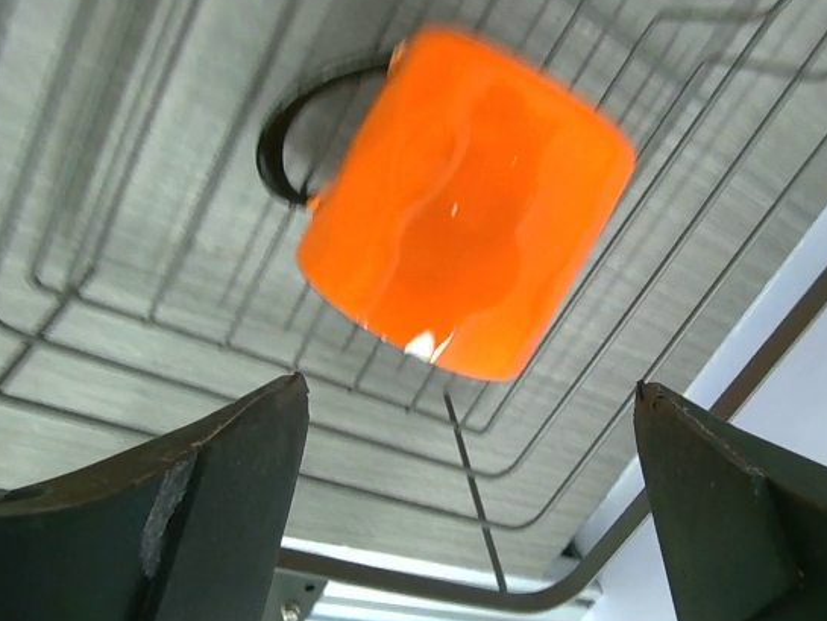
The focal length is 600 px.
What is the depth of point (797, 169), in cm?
31.5
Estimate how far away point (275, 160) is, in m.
0.230
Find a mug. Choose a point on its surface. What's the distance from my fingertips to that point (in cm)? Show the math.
Where the fingertips would meet: pixel (469, 390), depth ≈ 14.9 cm
Mug: pixel (463, 242), depth ≈ 17.5 cm
Forward = object depth - fingertip depth = 17.5 - 14.9 = 2.6 cm
Right of the fingertips ≈ -0.2 cm
Down from the fingertips ≈ -4.0 cm
Distance = √(forward² + right² + down²) = √(2.6² + (-0.2)² + (-4.0)²) = 4.8 cm
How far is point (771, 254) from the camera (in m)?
0.339
